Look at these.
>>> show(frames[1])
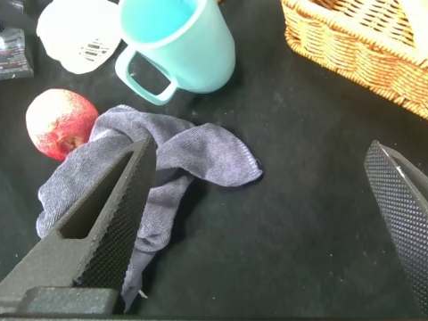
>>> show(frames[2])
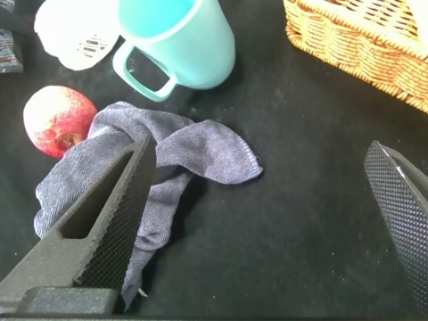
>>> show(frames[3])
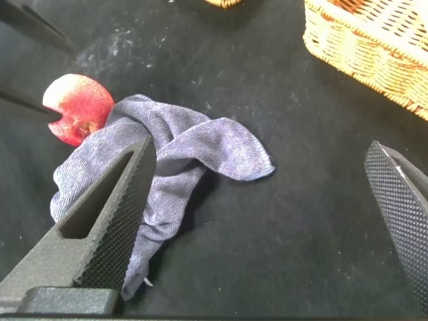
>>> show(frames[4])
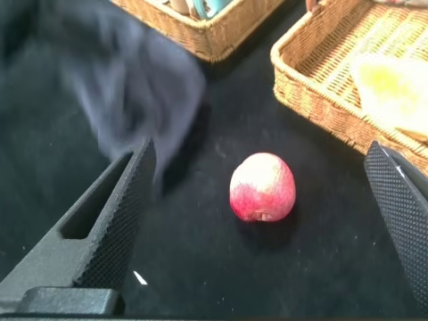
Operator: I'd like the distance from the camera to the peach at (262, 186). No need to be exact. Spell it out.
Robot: twenty-seven centimetres
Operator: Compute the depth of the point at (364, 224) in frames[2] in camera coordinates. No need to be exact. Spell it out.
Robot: twenty-two centimetres
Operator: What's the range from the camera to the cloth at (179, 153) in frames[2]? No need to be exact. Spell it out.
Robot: twenty-five centimetres
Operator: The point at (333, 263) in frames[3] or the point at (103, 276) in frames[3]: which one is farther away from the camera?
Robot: the point at (333, 263) in frames[3]
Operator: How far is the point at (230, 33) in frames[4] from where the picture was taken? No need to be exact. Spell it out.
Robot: forty-one centimetres
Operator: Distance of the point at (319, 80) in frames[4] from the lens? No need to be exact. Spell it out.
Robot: thirty-seven centimetres
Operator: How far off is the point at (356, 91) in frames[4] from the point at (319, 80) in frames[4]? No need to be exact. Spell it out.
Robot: five centimetres
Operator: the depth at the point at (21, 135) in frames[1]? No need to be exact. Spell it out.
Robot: thirty-nine centimetres
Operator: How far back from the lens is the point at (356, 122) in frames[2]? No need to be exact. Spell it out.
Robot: twenty-three centimetres
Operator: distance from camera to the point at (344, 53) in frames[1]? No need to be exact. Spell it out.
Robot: twenty-two centimetres
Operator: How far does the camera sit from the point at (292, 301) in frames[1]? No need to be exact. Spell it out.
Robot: twenty-two centimetres
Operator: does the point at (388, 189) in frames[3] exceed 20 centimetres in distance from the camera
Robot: no
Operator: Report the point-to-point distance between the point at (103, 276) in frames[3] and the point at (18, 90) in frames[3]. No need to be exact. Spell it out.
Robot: forty-two centimetres
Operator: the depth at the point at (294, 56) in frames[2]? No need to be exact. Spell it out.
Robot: twenty-seven centimetres
